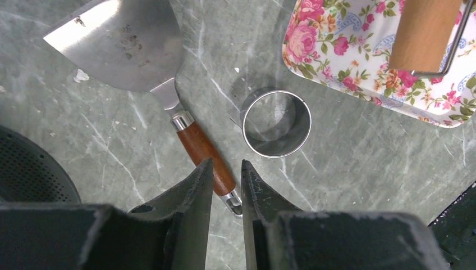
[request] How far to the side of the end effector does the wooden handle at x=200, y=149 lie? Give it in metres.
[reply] left by 0.028 meters
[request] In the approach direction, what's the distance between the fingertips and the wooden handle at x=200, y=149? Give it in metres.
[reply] 0.050 meters
